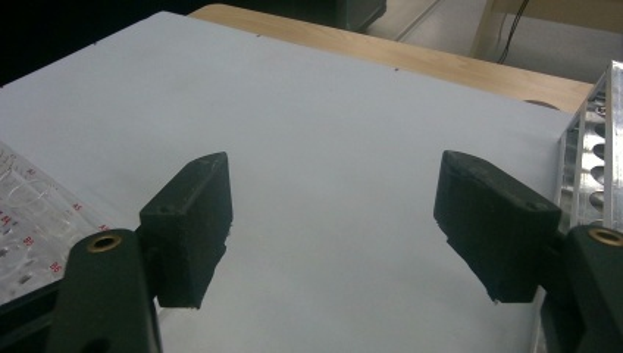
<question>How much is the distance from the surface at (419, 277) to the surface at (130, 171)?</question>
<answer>Straight line: 9.8 in.</answer>
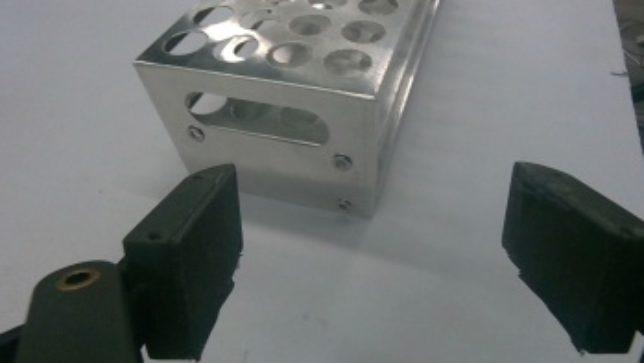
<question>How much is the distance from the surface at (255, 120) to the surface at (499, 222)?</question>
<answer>Straight line: 4.9 in.</answer>
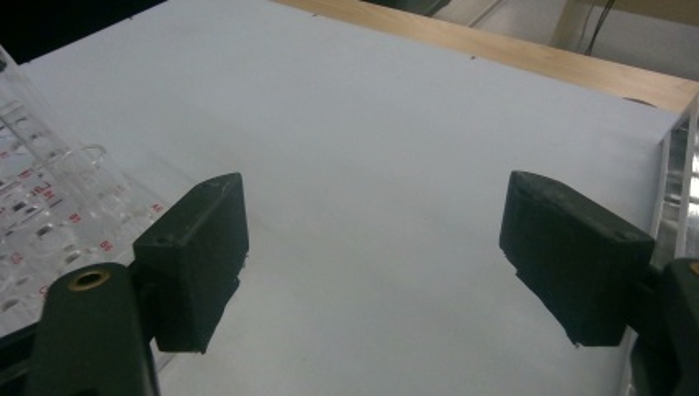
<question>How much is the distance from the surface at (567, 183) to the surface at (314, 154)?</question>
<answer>Straight line: 7.2 in.</answer>
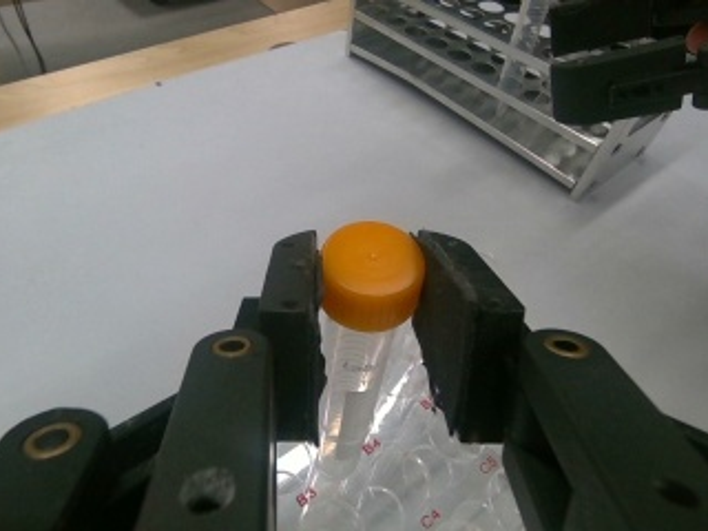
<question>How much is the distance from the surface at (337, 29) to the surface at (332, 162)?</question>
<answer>Straight line: 10.1 in.</answer>
